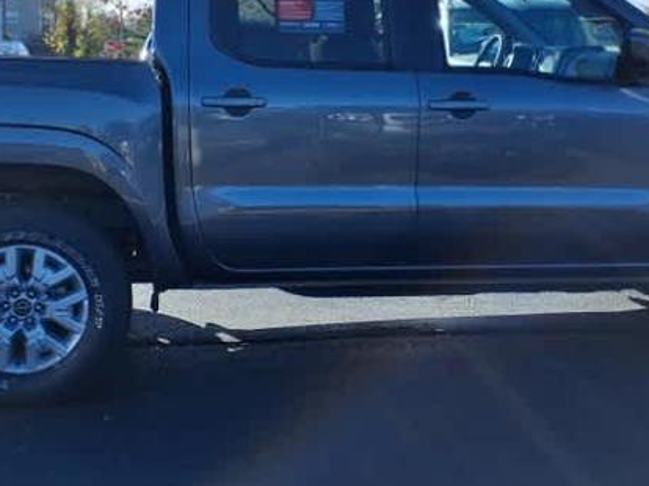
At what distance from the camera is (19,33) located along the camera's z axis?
65772 millimetres

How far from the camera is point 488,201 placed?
4.81 meters

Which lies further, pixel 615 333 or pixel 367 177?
pixel 615 333

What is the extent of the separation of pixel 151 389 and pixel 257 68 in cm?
158

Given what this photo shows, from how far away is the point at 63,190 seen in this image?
4.74 metres

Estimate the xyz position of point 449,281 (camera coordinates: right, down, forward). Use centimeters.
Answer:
(58, 17, 495)

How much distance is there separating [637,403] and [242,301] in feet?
8.96

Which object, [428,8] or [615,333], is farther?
[615,333]

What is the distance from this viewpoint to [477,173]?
4.79 meters

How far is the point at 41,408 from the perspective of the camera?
471 centimetres

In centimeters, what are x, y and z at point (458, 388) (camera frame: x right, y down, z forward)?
(62, 66, 501)

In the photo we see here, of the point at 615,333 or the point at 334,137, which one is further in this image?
the point at 615,333

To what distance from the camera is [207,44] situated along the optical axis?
465 centimetres

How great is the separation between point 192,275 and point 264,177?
56cm

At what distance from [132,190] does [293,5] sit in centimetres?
111

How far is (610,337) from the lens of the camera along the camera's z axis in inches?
231

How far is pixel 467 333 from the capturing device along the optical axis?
594 cm

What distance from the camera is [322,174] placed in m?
4.69

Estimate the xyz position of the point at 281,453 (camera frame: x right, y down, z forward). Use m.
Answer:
(-0.17, 0.82, 4.26)

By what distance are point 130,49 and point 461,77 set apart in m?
15.7

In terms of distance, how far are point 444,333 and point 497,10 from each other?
1.89 m
